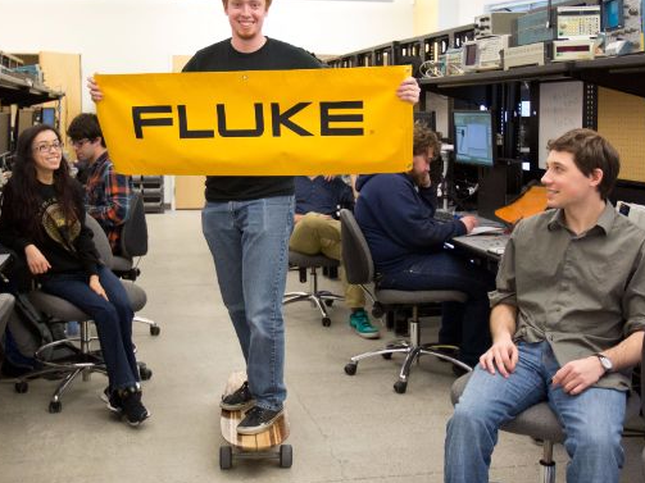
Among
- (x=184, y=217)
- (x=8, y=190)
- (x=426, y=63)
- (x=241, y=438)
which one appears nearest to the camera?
(x=241, y=438)

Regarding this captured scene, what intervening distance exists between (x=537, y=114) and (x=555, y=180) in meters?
1.86

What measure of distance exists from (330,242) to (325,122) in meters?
2.01

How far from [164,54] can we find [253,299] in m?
9.14

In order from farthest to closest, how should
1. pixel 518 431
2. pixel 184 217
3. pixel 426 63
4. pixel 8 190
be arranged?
pixel 184 217 → pixel 426 63 → pixel 8 190 → pixel 518 431

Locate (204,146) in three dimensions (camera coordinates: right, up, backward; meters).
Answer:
(-0.40, 0.32, -2.81)

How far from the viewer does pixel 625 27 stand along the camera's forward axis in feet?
10.6

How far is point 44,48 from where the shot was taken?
35.6 ft

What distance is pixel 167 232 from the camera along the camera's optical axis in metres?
8.64

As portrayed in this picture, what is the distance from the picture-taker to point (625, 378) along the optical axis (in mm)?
2119

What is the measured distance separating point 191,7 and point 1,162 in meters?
6.29

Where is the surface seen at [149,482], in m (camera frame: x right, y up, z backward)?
(-0.57, -0.79, -2.70)

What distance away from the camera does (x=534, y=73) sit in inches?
131

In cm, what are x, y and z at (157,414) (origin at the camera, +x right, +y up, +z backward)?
(-67, -70, -334)

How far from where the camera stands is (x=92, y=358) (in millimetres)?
3744

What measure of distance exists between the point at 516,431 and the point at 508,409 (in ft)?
0.21

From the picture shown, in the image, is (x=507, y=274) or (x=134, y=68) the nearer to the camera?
(x=507, y=274)

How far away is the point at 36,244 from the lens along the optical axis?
3.32m

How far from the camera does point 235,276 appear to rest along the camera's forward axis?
2786mm

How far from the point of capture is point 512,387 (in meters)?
2.15

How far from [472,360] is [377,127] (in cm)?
146

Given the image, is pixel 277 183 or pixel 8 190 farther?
pixel 8 190

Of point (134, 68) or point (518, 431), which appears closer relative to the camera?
point (518, 431)
